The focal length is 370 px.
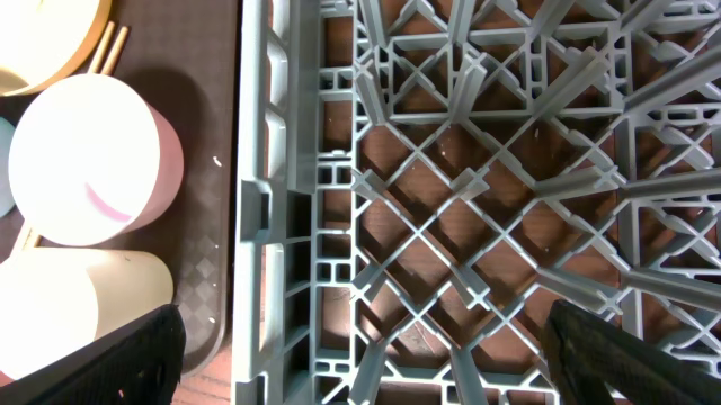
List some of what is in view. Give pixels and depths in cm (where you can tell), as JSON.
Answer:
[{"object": "grey rack", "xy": [451, 169]}, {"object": "pale cup", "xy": [67, 306], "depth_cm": 20.5}, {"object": "white bowl", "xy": [79, 156], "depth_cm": 28.5}]

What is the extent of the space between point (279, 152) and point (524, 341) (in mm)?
192

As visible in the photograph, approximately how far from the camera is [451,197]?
0.767 ft

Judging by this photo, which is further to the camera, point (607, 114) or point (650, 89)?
point (607, 114)

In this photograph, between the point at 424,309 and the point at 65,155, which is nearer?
the point at 424,309

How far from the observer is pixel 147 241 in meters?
0.29

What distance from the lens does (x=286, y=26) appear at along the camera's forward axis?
0.678ft

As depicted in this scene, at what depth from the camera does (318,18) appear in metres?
0.25

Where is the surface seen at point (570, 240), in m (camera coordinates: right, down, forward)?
(0.137, 0.025, 0.233)

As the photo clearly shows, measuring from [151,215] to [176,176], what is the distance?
0.03 m

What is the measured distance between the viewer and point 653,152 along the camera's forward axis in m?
0.22

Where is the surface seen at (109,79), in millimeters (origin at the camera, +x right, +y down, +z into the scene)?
(-166, -81, 242)

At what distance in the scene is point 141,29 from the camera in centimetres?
29.9

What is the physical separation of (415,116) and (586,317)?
17.8 centimetres

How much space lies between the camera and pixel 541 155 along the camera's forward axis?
0.783 feet

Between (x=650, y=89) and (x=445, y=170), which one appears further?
(x=445, y=170)

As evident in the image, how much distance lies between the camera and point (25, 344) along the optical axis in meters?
0.21

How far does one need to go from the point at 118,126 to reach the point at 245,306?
8.20 inches
